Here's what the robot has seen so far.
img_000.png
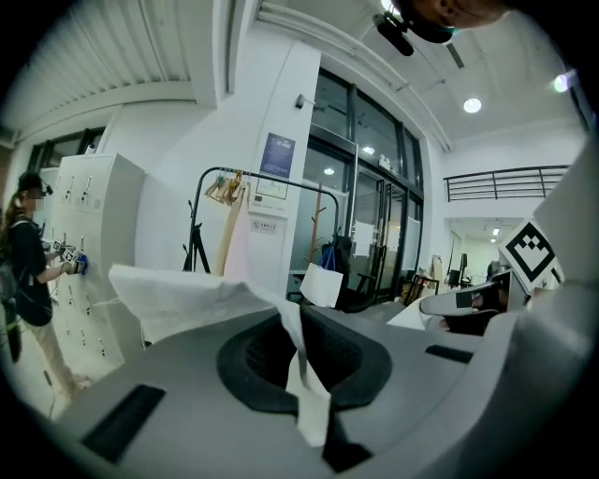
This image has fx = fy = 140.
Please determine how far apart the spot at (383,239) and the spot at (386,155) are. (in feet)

The straight-line distance between the spot at (383,239) and the spot at (386,155) is 6.4 ft.

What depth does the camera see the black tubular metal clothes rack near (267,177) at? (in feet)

The range from the camera to the black tubular metal clothes rack near (267,177) is 3.1 ft.

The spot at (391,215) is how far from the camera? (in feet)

Looking through the camera, the spot at (391,215) is about 8.0 ft away.

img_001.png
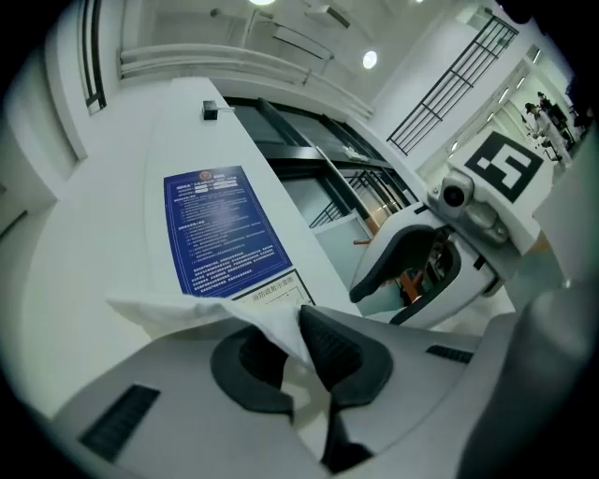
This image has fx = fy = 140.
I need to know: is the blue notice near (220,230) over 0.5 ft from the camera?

yes

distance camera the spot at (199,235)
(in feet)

The spot at (199,235) appears at a camera distance of 1.1 ft.

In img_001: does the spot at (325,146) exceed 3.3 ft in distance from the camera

yes

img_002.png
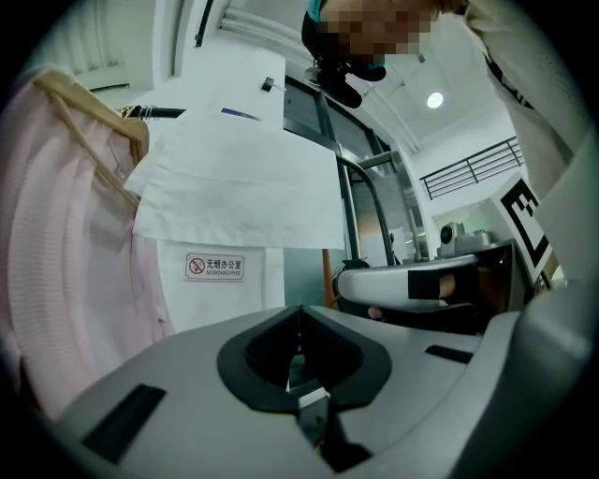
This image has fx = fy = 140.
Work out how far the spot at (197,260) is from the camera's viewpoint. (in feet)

From where the picture was taken, the spot at (197,260) is about 1.7 ft away.

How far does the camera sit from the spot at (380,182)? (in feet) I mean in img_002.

The estimated depth of the spot at (380,182) from the camera is 6.7 ft.

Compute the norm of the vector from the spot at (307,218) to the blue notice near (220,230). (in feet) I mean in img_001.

A string stretched from the spot at (307,218) to the blue notice near (220,230) would measure 2.8 ft.

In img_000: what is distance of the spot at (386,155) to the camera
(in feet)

The spot at (386,155) sits 8.8 ft from the camera.

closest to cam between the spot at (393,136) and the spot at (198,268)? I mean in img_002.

Of the spot at (393,136) and the spot at (198,268), the shallower in depth is the spot at (198,268).

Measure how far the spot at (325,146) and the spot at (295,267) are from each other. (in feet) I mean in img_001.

The 3D distance between the spot at (325,146) and the spot at (295,267) comes to 8.2 ft.

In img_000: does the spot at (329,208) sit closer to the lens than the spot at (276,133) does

no

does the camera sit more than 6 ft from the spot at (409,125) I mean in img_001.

yes

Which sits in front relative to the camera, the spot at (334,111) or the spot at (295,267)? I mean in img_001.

Looking at the spot at (334,111) and the spot at (295,267), the camera sits closer to the spot at (295,267).

